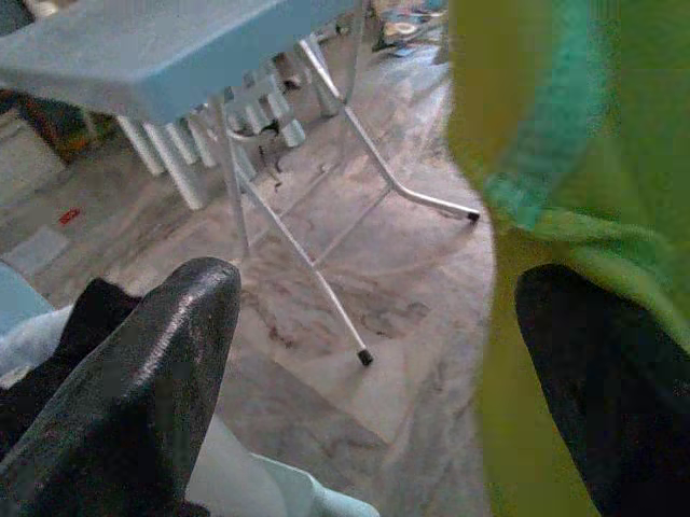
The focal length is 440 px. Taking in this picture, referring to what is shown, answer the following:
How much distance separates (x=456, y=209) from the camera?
1.16m

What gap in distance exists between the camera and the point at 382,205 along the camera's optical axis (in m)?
1.31

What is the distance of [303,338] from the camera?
1.06 m

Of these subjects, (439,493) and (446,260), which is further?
(446,260)

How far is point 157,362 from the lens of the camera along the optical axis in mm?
60

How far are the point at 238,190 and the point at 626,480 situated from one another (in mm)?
897

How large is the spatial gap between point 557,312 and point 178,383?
0.06 meters

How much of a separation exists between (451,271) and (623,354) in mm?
1046

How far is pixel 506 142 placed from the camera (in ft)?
0.24

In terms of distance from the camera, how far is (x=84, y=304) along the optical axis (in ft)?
1.25

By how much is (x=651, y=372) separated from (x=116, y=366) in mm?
72

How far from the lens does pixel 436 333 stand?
3.227 ft

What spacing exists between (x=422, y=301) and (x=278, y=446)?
457 millimetres

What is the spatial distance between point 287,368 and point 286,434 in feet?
0.51

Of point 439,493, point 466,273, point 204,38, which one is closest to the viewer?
point 204,38

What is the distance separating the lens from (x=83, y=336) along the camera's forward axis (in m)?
0.36

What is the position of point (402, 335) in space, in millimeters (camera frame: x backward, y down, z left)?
(-1003, 179, -126)

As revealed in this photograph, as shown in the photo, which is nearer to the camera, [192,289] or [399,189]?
[192,289]

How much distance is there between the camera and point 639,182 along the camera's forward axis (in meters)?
0.08

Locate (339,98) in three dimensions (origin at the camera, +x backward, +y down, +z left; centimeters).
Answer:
(-105.4, -38.7, 2.1)

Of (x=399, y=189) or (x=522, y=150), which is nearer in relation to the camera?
(x=522, y=150)

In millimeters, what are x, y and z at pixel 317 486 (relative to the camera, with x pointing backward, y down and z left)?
(-593, 313, 41)

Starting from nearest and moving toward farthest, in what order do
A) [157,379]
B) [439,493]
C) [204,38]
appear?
[157,379] → [204,38] → [439,493]
